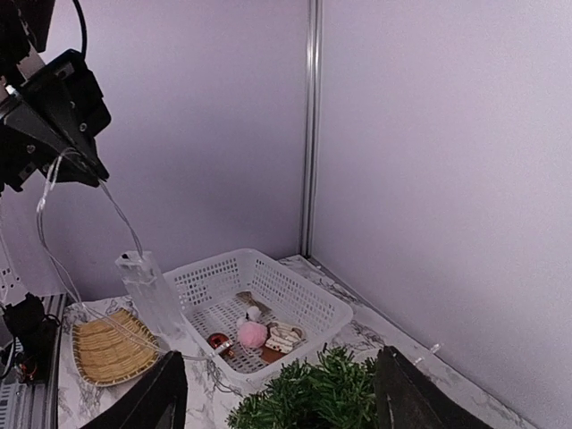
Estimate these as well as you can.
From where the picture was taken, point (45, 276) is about 65 cm away.
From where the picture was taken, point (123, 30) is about 56 cm away.
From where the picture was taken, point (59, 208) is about 63 cm away.
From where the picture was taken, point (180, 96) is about 68 cm away.
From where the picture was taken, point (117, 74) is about 59 cm away.
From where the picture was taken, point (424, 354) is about 54 cm away.
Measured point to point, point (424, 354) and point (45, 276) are 94 cm apart.
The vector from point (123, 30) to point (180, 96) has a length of 22 cm.
